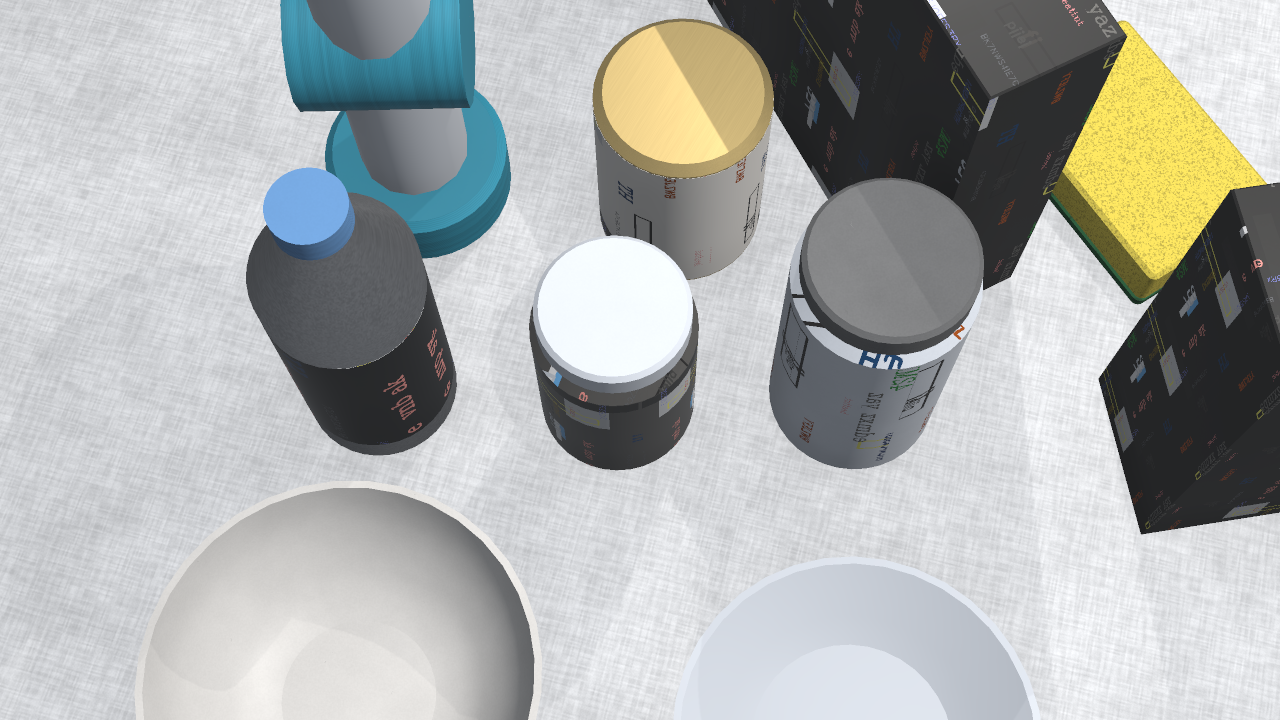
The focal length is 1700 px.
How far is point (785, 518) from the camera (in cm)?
73.8
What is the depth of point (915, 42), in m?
0.615
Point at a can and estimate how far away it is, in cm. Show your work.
Pixel: (683, 141)
Opposite edges: (595, 136), (766, 159)
Span in pixels = √((766 - 595)² + (159 - 136)²) = 173 px
Physical span ≈ 7.1 cm
Distance = focal length × physical span / span in pixels = 1700 × 7.1 / 173 = 69.8 cm
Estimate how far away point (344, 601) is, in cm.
72.1
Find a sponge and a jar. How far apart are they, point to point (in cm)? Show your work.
Sponge: at (1146, 172), depth ≈ 76.3 cm
Jar: at (873, 320), depth ≈ 61.1 cm
Difference across the image ≈ 16.0 cm
Depth difference = 76.3 - 61.1 = 15.2 cm
Distance = √(difference across the image² + depth difference²) = √(16.0² + 15.2²) = 22.1 cm
